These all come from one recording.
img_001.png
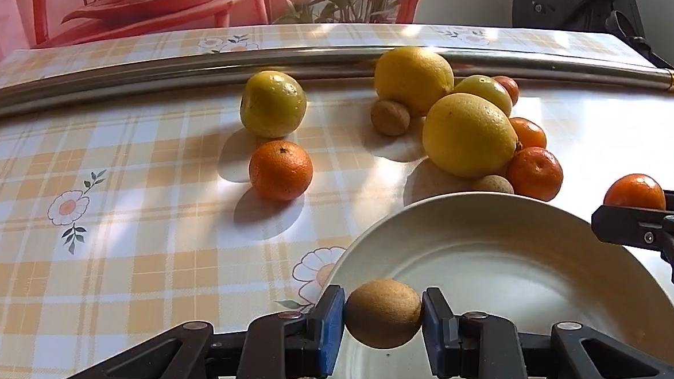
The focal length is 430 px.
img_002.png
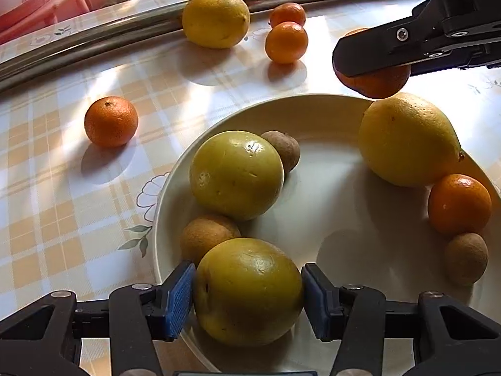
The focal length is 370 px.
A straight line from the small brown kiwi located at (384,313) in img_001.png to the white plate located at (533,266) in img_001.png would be 13.4 cm long.
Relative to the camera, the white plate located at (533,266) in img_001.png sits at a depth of 23.6 cm.
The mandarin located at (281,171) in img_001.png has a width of 3.8 cm.
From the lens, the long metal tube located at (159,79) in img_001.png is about 30.8 cm away.
